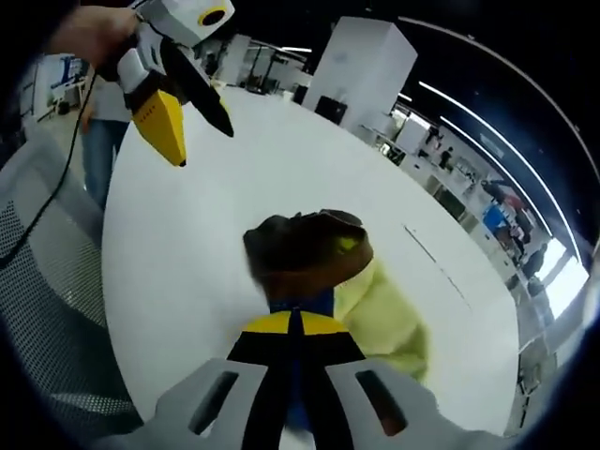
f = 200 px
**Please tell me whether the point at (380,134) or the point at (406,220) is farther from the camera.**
the point at (380,134)

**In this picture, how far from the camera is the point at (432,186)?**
2.13 m

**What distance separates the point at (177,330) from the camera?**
0.14 m

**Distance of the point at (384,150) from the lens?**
3.60 m

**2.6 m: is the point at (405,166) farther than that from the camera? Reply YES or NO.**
NO

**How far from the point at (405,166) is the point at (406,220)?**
1.98 m

